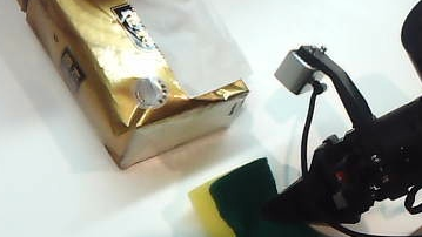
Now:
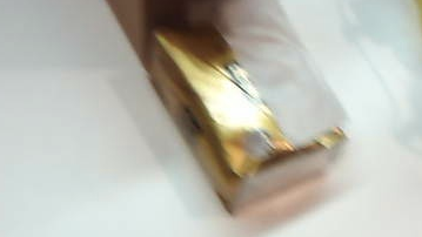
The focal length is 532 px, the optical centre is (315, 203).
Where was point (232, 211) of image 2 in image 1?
[122, 166]
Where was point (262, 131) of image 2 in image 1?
[155, 80]
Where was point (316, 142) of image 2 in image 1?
[215, 94]
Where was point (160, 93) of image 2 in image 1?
[40, 36]
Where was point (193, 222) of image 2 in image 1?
[80, 178]
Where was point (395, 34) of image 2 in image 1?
out of view
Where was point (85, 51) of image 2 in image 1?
out of view
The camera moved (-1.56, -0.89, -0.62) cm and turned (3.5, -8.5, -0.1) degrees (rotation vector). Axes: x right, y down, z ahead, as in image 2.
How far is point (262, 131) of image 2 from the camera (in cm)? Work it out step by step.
In image 1: (155, 80)
Lens distortion: small
Corrected for the turn = (155, 80) rotated by (-3.5, 8.5, 0.1) degrees = (240, 117)
Shift in x = 240 - 262 = -22 px
Pixels from centre = 240 - 315 = -75 px
Depth = (focal length · move right - pixels from centre · move ahead) / shift = (532 · (-1.56) - (-75) · (-0.62)) / (-22) = (-829.92 - 46.5) / (-22) = -876.42 / (-22) = 39.8 cm
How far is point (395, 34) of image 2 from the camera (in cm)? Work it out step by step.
In image 1: out of view, so can't triangulate
Depth ≈ 56.7 cm
